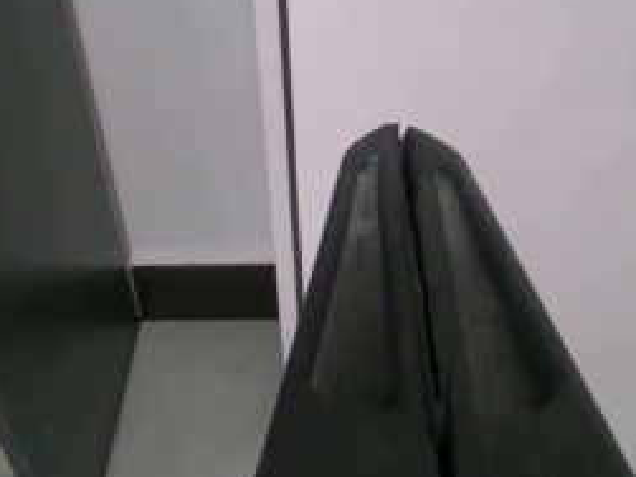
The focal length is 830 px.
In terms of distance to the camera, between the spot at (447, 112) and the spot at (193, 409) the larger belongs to the spot at (193, 409).
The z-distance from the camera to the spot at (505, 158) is 0.339 m.
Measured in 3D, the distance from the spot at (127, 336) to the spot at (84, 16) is 0.288 m.
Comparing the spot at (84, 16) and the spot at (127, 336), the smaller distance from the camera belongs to the spot at (84, 16).
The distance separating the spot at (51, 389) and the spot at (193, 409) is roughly 0.187 m.
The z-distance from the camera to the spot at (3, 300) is 0.469 m.
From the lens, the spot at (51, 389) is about 0.556 m away.
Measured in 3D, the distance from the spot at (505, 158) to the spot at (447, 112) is 0.035 m.
